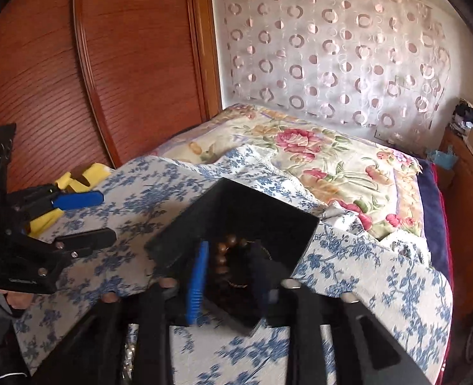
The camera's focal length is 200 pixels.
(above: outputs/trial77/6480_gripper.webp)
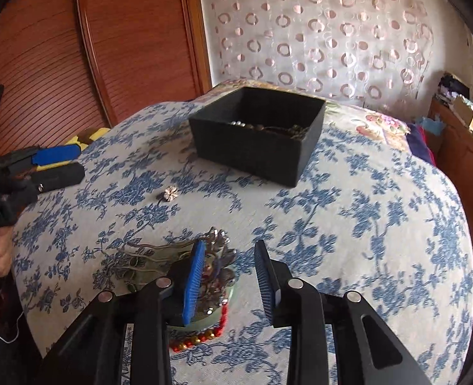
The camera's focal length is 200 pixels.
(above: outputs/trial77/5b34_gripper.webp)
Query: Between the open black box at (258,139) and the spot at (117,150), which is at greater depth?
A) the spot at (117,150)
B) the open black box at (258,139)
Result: A) the spot at (117,150)
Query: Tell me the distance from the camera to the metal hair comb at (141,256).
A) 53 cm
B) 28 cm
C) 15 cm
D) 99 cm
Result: C) 15 cm
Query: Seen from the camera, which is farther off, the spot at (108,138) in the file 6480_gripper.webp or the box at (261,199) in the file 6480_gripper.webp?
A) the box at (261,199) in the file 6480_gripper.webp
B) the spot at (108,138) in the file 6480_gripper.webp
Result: B) the spot at (108,138) in the file 6480_gripper.webp
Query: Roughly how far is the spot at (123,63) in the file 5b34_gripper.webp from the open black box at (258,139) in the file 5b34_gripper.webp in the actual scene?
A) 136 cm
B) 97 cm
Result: B) 97 cm
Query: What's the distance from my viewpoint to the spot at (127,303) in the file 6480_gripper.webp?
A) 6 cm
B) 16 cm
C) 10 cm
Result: A) 6 cm
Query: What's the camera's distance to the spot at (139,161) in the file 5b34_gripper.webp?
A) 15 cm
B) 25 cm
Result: B) 25 cm
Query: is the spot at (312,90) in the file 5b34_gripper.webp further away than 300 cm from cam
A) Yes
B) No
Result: B) No
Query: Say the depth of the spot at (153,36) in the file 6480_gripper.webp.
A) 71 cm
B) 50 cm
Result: A) 71 cm
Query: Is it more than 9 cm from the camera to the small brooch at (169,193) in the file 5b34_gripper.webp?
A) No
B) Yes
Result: B) Yes
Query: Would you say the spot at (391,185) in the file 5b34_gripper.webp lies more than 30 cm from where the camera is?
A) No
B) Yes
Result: A) No
